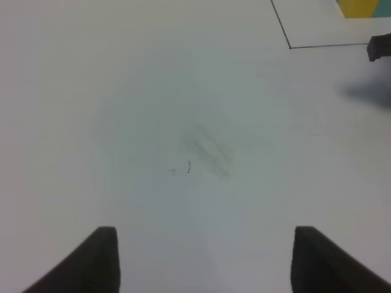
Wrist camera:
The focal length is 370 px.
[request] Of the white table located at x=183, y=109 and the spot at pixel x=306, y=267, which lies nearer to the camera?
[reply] The spot at pixel x=306, y=267, by the look of it.
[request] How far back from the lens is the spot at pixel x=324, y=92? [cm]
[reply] 43.4 cm, roughly.
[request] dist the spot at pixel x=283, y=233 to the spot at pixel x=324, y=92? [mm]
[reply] That's roughly 185 mm.
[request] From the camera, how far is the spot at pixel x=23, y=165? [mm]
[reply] About 377 mm from the camera.
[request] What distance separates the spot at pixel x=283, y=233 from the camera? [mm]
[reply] I'd estimate 338 mm.
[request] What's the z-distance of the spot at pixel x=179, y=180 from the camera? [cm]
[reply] I'd estimate 36.7 cm.
